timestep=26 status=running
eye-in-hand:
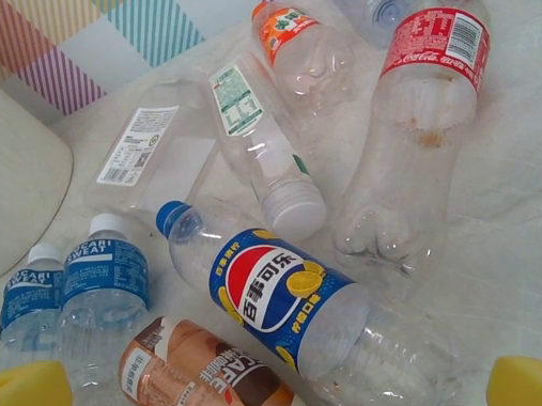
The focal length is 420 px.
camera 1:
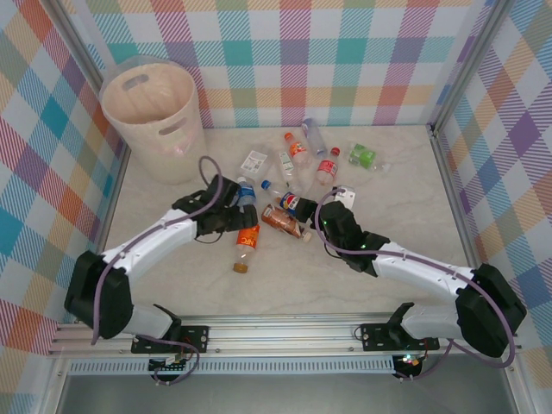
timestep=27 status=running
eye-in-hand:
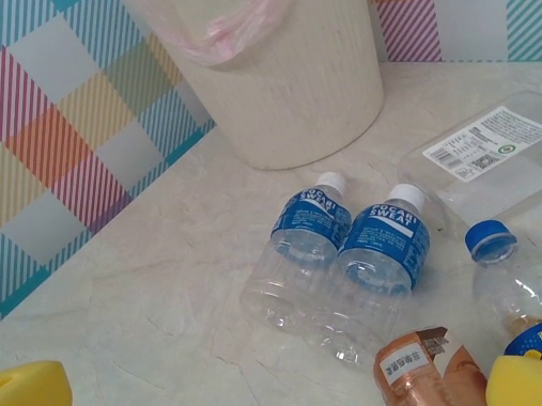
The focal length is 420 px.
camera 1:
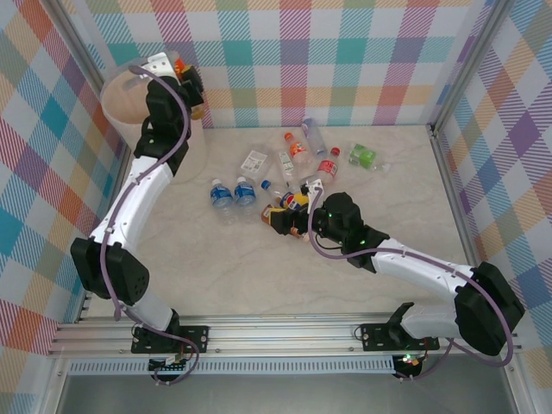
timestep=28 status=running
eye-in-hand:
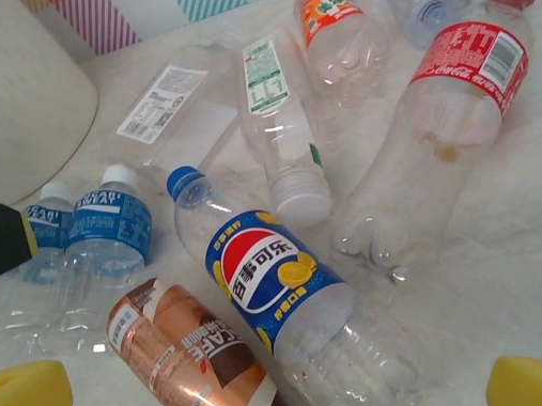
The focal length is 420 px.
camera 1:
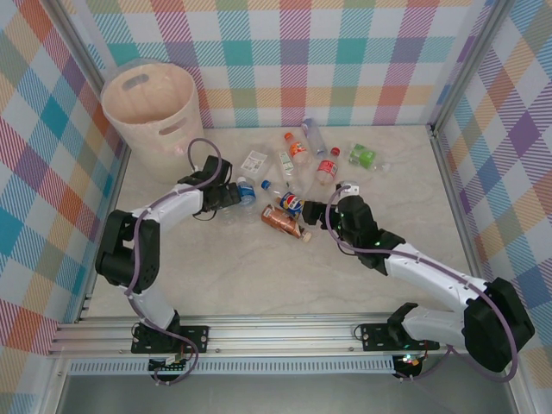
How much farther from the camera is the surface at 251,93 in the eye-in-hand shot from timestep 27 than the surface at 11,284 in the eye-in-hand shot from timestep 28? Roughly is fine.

132 mm

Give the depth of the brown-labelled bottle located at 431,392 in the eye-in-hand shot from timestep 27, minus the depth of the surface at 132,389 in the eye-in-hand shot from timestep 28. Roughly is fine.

-74 mm

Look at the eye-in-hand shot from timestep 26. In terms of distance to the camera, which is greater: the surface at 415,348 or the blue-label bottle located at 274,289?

the blue-label bottle located at 274,289

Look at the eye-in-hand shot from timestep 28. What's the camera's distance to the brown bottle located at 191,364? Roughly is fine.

220 mm

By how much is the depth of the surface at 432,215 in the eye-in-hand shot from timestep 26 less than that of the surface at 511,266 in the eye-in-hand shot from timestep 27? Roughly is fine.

69 mm

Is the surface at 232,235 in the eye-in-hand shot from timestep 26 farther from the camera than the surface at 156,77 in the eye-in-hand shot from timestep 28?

no

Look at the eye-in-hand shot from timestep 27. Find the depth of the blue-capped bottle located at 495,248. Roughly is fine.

295 mm

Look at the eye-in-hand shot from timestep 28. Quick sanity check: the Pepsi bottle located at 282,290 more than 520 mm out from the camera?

no

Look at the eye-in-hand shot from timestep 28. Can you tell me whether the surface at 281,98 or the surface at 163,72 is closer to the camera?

the surface at 281,98

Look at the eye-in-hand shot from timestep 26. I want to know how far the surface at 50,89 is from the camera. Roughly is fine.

606 mm

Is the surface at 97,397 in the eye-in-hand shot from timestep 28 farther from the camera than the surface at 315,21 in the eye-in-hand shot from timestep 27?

no

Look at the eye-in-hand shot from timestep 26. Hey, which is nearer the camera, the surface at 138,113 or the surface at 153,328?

the surface at 153,328

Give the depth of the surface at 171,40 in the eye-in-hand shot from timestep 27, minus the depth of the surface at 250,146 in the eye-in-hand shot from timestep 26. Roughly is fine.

143 mm

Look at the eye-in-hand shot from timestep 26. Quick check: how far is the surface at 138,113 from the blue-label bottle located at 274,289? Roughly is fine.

259 mm

